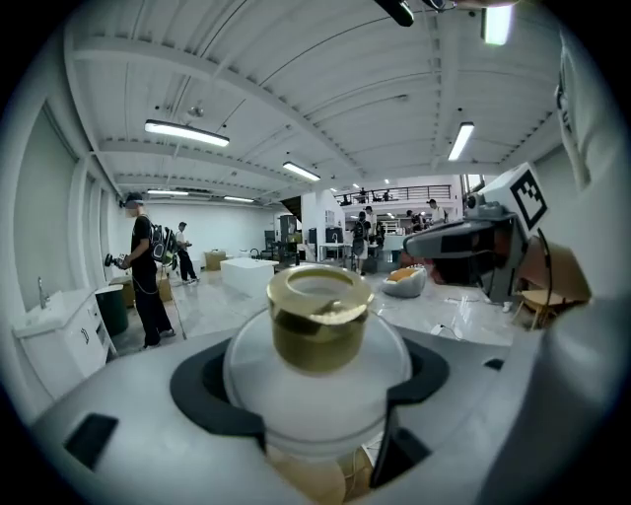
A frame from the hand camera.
Q: What's the range from the camera to point [349, 148] in m? No need to be exact.
A: Around 2.8 metres
Q: Point [349, 148] is how far from point [190, 157] in m? No need to be exact.
A: Around 3.3 metres
Q: Relative to the camera, is point [190, 157] farther off than point [182, 298]? (yes/no)
A: No
Q: Check whether the distance from the camera to point [307, 239] is below 10 metres. (yes/no)
A: Yes
Q: Estimate the depth separation of point [216, 260] relative to point [444, 297]. In m, please. No need to be exact.
A: Around 2.9 metres
Q: Tell me the distance between point [445, 183] and point [307, 239]. In m, please. No need to be exact.
A: Around 8.5 metres
